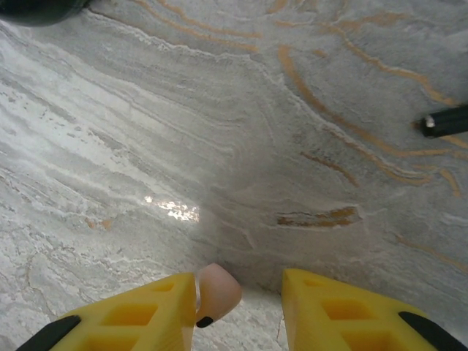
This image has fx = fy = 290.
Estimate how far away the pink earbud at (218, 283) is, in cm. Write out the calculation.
Real size ~ 1.7 cm
Edge pixels: (217, 264), (220, 318)
Size in the image = sqrt((220 - 217)**2 + (318 - 264)**2) = 54 px
Depth = focal length * real size / size in the image = 290 * 1.7 / 54 = 9.1 cm
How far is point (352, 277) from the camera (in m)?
0.088
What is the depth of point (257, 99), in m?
0.082
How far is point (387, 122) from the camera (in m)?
0.075
